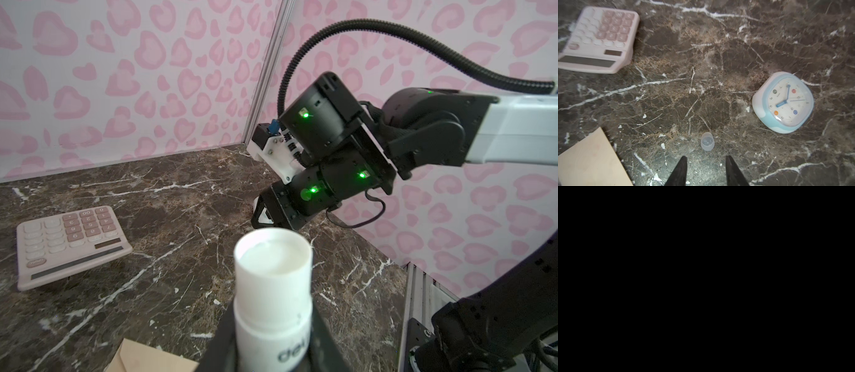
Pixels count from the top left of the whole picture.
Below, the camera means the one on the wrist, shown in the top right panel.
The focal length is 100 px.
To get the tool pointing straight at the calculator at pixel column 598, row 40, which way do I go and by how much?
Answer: 209 mm left; 82 mm up
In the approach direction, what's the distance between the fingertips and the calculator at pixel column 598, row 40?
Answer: approx. 168 mm
